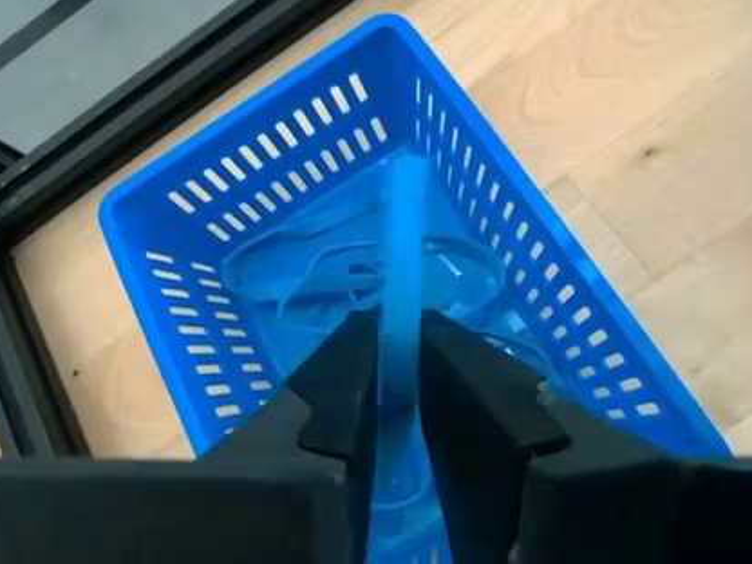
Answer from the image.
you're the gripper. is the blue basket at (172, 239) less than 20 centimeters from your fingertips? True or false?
True.

